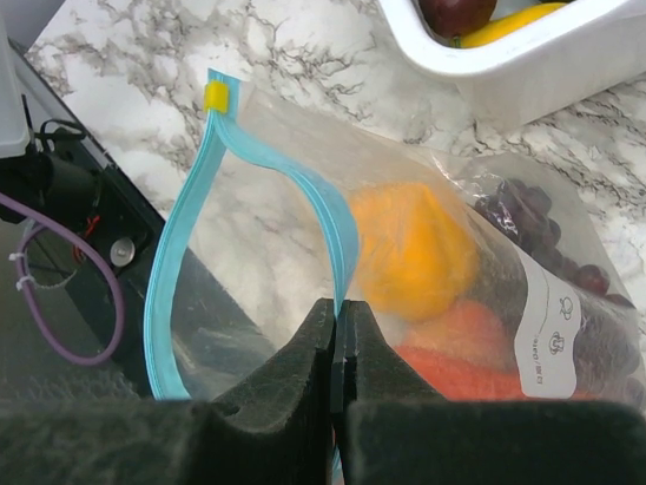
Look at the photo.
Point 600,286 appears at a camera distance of 31.3 cm.
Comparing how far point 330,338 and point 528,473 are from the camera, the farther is point 330,338.
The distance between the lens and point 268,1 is 51.1 cm.
